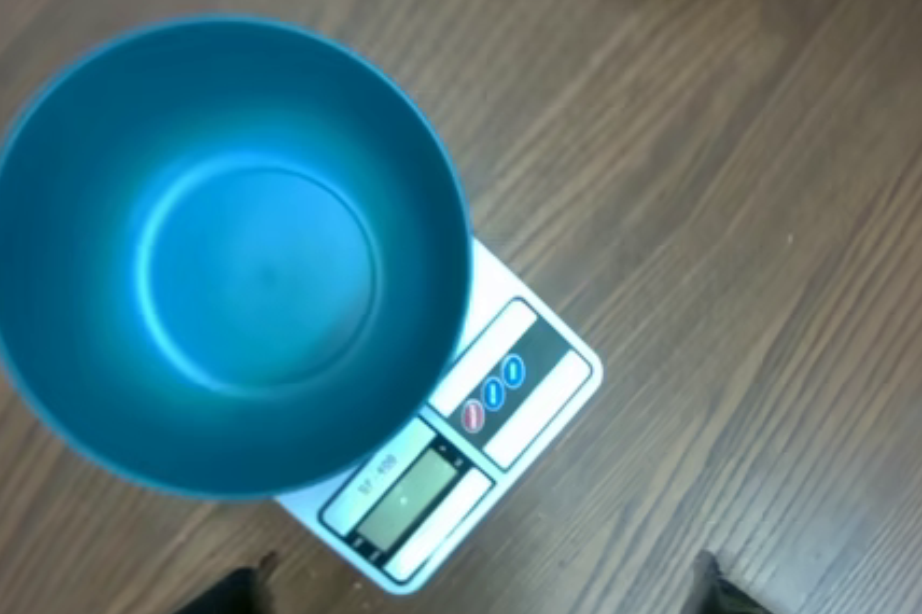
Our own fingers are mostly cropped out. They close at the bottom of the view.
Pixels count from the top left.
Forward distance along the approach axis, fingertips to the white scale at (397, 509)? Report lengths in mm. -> 196
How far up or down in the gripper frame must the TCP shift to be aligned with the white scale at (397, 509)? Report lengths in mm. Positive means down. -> 138
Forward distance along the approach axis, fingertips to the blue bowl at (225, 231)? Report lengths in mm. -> 227
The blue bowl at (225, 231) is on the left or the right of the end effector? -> left
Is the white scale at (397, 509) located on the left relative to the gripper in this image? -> Yep
